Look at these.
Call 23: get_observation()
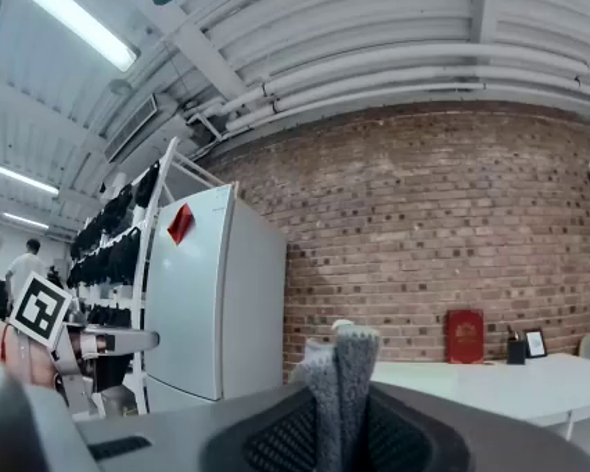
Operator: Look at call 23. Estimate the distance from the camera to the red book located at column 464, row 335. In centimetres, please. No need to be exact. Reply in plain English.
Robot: 70 cm, roughly.
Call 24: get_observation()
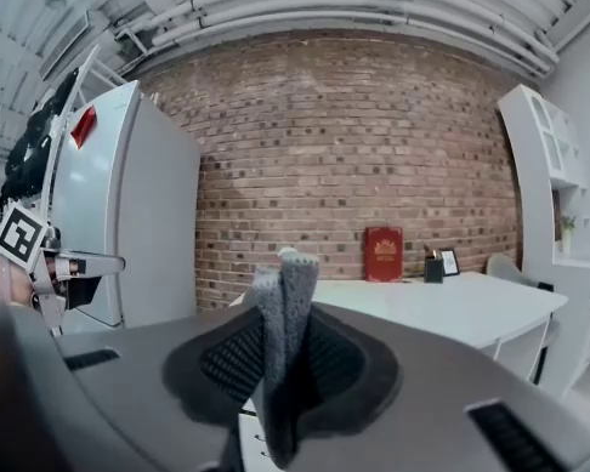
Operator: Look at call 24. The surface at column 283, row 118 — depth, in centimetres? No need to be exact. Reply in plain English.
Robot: Its depth is about 95 cm.
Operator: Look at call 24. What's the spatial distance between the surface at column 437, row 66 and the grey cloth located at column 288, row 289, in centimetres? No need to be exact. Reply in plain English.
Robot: Estimated: 187 cm.
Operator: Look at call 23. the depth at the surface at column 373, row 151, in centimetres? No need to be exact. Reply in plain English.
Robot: Approximately 138 cm.
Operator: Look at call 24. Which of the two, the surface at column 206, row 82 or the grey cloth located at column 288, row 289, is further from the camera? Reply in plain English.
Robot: Looks like the surface at column 206, row 82.
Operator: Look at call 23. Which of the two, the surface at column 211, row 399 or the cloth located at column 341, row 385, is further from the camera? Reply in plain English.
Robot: The surface at column 211, row 399, by depth.
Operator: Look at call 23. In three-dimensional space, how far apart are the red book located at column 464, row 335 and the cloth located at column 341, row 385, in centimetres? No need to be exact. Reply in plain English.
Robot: About 108 cm, straight-line.
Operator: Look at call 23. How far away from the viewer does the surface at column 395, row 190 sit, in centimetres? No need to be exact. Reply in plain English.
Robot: I'd say 120 cm.
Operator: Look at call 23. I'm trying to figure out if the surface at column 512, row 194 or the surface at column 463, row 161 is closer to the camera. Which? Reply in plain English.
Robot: The surface at column 512, row 194, it seems.
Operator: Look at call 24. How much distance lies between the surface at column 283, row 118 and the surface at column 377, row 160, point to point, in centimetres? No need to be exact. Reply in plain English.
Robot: Around 61 cm.
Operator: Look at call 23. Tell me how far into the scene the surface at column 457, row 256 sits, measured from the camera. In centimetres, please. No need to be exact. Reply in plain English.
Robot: It's 90 cm away.
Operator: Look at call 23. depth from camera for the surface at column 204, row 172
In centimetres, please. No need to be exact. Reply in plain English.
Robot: About 152 cm.
